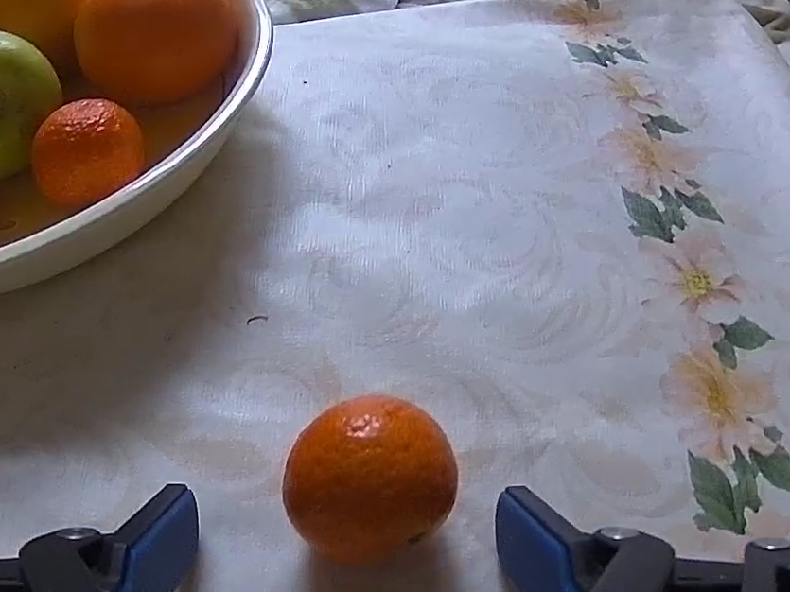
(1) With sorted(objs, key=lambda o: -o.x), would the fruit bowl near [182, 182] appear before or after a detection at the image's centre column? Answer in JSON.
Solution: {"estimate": "after"}
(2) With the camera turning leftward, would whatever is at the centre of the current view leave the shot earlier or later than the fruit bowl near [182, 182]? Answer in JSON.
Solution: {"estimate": "earlier"}
